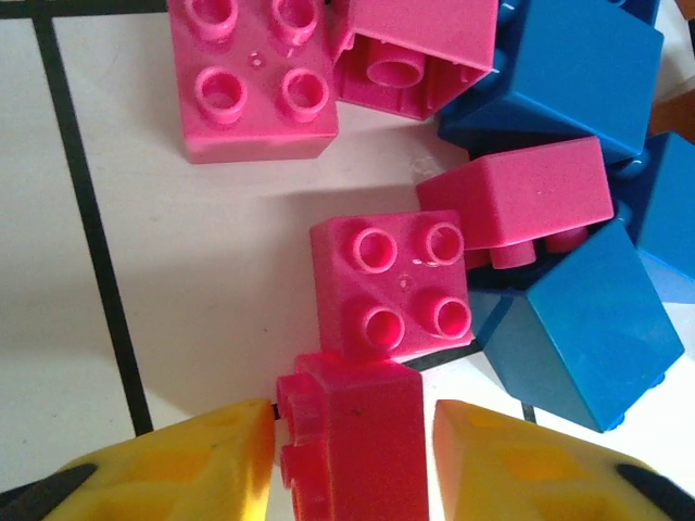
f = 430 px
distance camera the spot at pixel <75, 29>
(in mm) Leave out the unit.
93
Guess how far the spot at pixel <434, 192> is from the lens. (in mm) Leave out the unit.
108
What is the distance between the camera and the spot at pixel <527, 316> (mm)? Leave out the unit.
93
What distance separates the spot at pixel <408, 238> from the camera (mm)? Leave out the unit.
93
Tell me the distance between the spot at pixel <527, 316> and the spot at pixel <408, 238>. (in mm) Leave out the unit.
31
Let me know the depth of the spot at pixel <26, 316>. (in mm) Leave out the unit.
89
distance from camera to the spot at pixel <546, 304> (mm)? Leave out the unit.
91
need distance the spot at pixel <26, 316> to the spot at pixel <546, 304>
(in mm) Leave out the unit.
110
